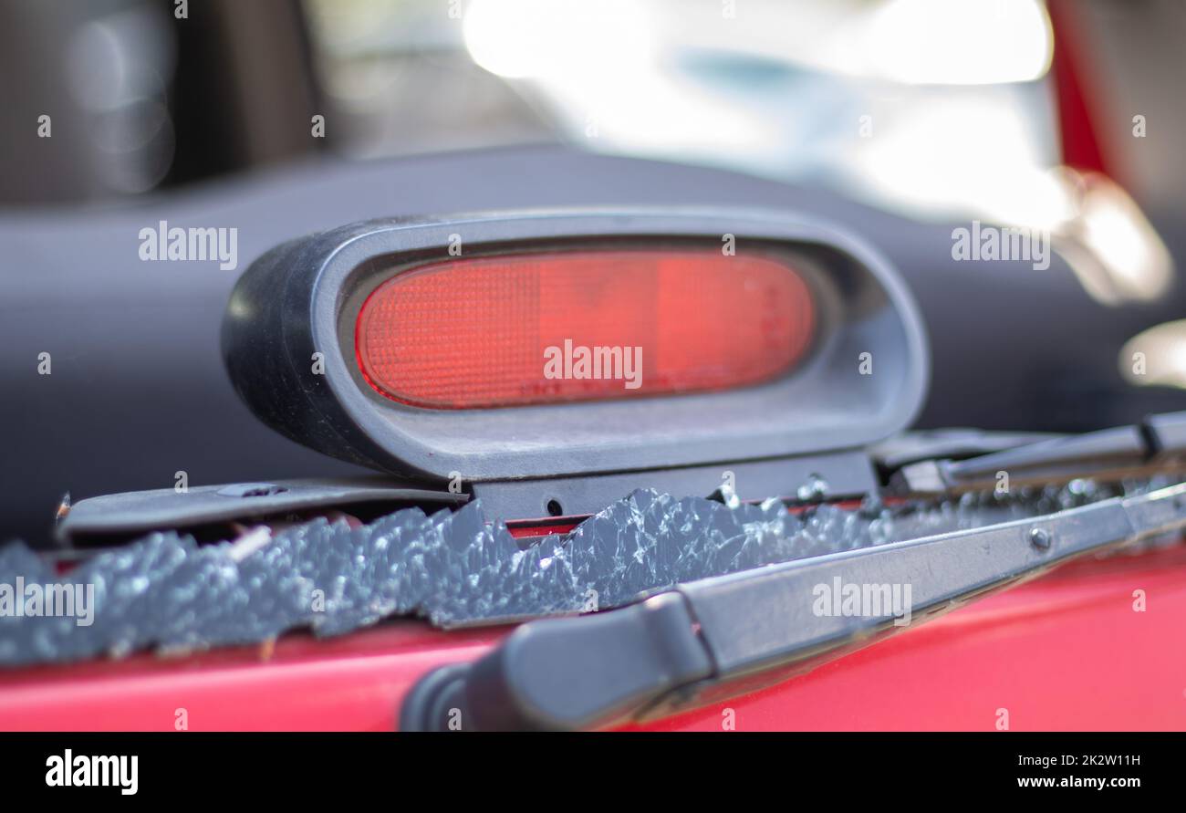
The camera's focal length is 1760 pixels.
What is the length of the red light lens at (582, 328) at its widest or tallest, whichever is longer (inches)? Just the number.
5.3
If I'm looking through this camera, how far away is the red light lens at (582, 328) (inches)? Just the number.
20.5
